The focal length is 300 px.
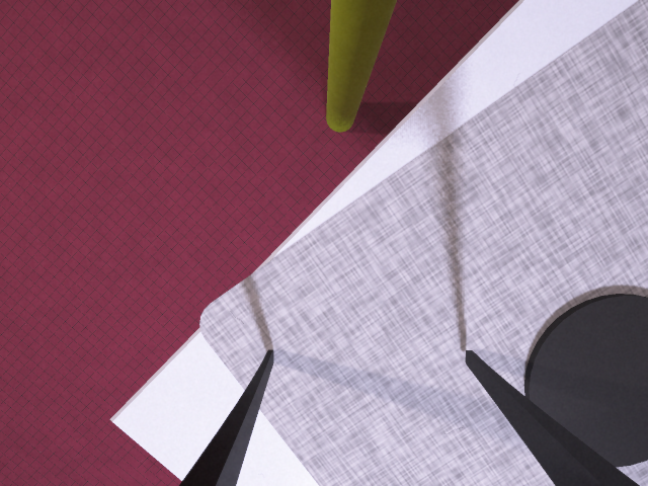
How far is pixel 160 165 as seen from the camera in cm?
97.7

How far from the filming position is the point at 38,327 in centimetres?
103.1

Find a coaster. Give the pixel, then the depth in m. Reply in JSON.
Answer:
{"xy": [596, 376], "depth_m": 0.167}

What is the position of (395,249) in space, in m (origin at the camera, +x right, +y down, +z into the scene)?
(0.038, 0.004, 0.163)

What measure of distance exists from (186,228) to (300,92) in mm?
569

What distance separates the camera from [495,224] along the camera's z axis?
0.532 feet

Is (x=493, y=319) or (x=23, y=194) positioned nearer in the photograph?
(x=493, y=319)

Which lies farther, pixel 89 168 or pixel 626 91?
pixel 89 168

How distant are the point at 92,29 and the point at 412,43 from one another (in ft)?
3.234

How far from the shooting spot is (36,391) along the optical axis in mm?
1055

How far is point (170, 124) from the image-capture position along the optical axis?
96.4 centimetres

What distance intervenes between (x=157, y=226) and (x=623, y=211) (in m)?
1.094

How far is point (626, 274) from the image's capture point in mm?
166

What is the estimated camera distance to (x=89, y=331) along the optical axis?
103.3cm

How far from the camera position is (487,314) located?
167mm

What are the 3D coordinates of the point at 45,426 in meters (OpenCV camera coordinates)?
(-0.981, 0.646, 1.069)

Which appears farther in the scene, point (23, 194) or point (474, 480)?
point (23, 194)

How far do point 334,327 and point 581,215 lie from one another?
0.145 m
